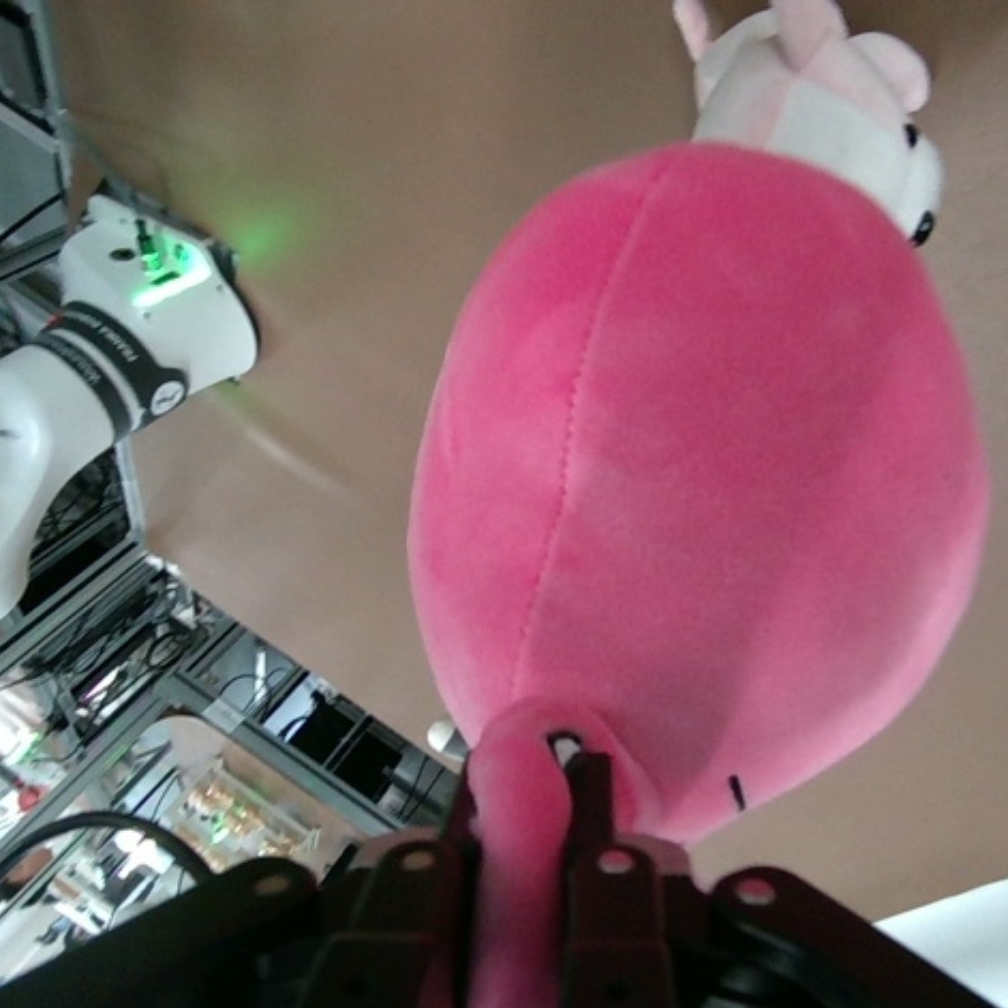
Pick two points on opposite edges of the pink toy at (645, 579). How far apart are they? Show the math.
True size ≈ 12.5 cm
Endpoints: (418, 610), (980, 534)
Size in pixels = √((980 - 418)² + (610 - 534)²) = 567 px
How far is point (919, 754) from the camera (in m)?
0.791
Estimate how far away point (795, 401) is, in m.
0.170
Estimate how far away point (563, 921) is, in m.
0.116
